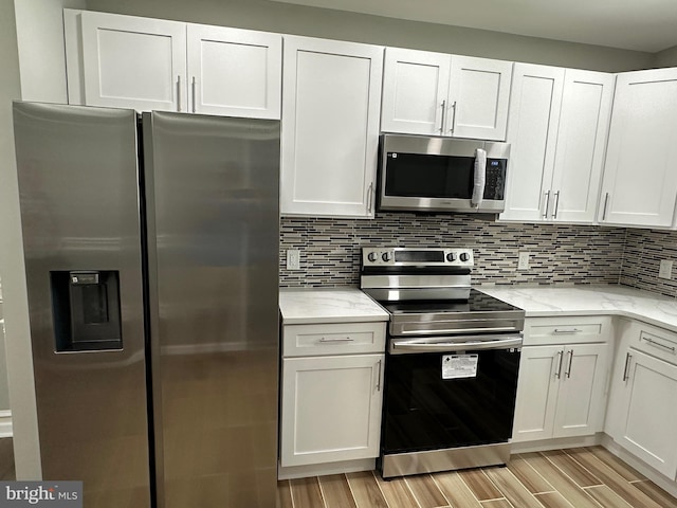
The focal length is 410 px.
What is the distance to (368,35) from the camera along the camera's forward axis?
2.38m

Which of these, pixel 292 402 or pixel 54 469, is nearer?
pixel 54 469

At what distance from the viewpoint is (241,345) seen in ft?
5.54

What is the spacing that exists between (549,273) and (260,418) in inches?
87.9

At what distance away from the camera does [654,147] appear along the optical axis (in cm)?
238

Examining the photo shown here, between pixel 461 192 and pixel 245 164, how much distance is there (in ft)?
4.08

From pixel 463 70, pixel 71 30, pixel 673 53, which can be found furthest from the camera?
pixel 673 53

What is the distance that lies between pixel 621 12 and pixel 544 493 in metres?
2.60

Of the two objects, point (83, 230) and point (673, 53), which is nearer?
point (83, 230)

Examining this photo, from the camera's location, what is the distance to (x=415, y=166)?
220 cm

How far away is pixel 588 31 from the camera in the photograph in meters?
2.46

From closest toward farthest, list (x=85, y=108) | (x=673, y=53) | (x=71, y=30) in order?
(x=85, y=108) → (x=71, y=30) → (x=673, y=53)

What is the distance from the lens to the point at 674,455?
6.79ft

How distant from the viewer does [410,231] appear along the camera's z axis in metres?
2.62

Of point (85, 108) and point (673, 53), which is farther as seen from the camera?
point (673, 53)

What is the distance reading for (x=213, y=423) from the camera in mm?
1712

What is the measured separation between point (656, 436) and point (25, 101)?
3307 millimetres

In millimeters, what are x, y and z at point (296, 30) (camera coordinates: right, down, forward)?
(-235, -1258, 2287)

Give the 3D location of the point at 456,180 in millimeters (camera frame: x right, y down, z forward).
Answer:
(653, -407, 2250)

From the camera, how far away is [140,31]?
6.11 feet

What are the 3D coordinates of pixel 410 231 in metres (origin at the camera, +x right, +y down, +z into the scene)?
(0.47, -0.15, 2.62)

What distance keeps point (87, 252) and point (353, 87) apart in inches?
57.9

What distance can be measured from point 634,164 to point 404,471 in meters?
2.24
